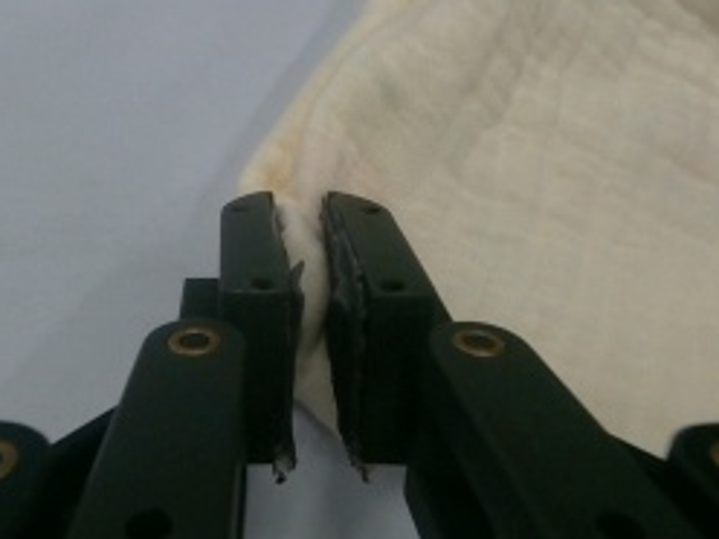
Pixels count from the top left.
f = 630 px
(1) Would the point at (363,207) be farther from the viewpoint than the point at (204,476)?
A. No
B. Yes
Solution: B
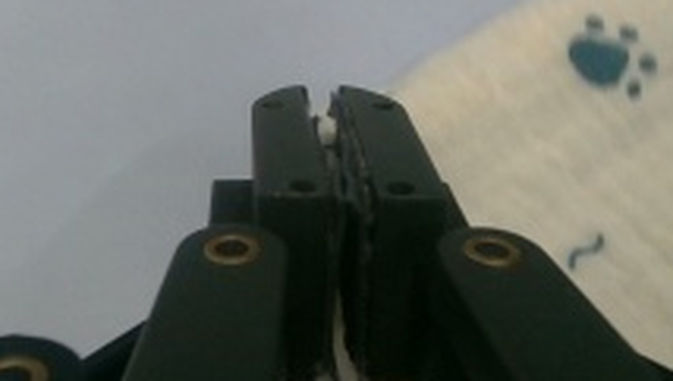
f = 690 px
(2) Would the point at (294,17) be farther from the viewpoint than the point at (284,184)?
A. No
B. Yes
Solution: B
